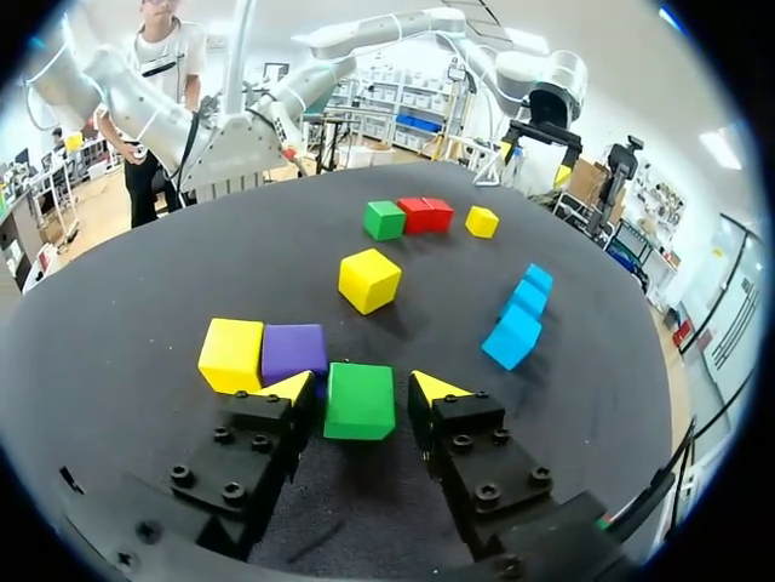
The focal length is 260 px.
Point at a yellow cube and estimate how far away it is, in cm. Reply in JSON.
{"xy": [369, 278], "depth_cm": 16.3}
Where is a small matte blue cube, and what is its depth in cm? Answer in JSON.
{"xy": [512, 340], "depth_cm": 15.2}
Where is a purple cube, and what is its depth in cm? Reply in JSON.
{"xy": [294, 348], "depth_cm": 11.4}
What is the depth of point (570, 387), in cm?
15.1
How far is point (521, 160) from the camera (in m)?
3.143
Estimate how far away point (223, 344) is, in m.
0.105
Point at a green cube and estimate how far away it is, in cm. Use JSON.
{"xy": [361, 403], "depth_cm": 10.0}
